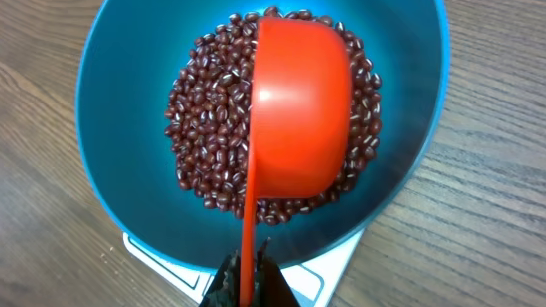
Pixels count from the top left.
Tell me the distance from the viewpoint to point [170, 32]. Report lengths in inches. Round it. 8 in.
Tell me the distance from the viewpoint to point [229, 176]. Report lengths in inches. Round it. 7 in.
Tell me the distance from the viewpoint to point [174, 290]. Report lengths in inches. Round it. 9 in.
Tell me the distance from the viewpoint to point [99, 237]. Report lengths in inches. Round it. 11 in.
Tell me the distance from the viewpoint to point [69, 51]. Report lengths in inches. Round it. 12 in.
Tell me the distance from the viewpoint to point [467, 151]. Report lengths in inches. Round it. 8 in.
